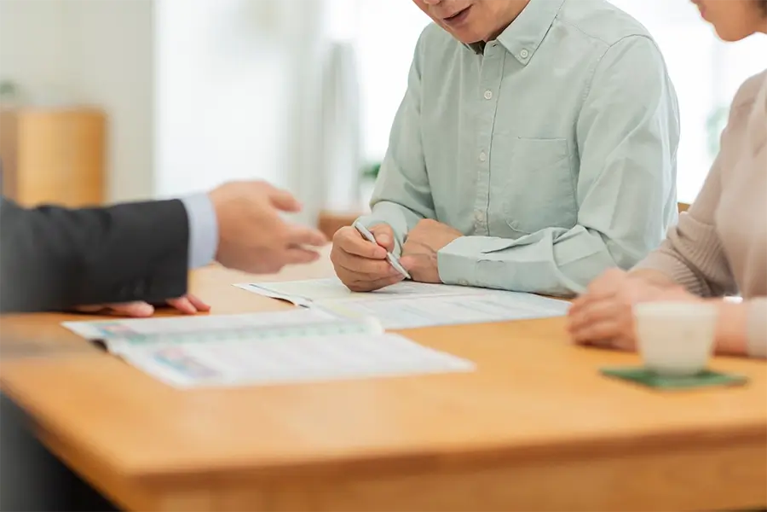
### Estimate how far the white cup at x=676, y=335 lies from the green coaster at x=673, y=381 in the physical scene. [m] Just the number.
0.05

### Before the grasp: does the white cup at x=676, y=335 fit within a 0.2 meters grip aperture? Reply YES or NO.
YES.

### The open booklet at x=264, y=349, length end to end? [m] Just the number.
0.43

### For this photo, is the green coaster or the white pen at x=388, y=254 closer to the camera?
green coaster

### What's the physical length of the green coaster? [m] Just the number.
0.14

